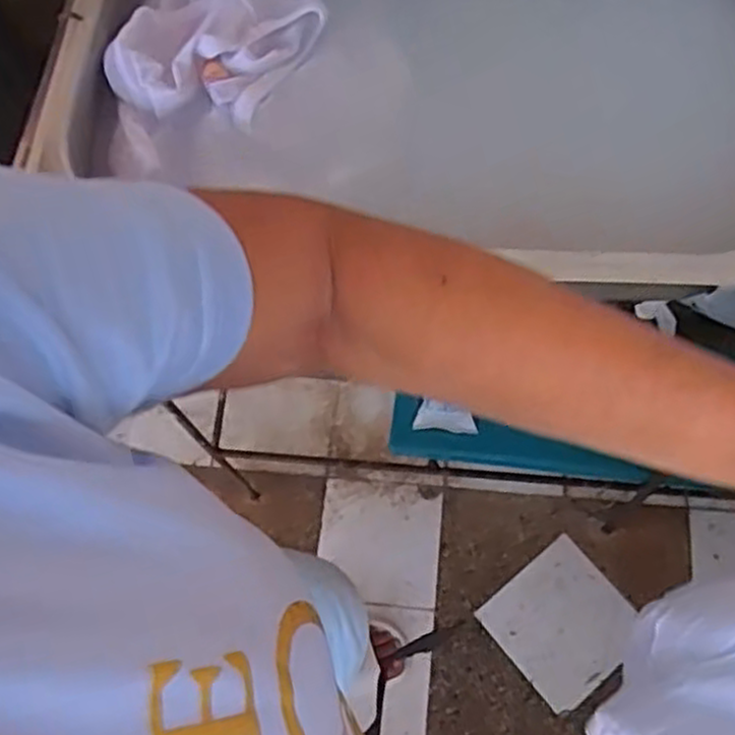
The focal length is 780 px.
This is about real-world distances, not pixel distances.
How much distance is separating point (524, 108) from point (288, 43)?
247mm

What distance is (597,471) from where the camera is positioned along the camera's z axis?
0.994m

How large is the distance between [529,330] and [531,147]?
0.546 meters

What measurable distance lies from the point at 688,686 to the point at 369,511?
2.580ft

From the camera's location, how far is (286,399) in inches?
53.57

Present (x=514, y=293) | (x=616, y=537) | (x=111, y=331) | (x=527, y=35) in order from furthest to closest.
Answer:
(x=616, y=537) → (x=527, y=35) → (x=514, y=293) → (x=111, y=331)

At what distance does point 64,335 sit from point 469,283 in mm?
147

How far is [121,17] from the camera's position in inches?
25.35

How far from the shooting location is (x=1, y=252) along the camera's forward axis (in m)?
0.197

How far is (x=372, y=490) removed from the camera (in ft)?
4.286

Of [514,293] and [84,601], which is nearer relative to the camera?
[84,601]

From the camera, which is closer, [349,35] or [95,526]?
[95,526]

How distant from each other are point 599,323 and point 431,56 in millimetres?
542

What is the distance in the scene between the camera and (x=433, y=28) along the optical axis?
726mm

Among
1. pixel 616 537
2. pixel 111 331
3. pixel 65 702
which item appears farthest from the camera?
pixel 616 537

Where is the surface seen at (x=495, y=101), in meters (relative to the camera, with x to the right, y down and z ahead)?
(0.128, -0.264, 0.763)

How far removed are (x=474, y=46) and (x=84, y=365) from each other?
62.9 cm

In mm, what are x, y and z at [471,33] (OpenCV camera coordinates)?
(98, -315, 724)

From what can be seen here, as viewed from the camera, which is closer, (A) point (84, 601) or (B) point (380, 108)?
(A) point (84, 601)

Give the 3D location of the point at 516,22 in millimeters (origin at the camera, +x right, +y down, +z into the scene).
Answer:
(139, -318, 709)

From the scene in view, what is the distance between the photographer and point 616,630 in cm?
119.1

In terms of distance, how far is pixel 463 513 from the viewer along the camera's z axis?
1277 mm

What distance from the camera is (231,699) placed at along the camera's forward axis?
0.678 feet
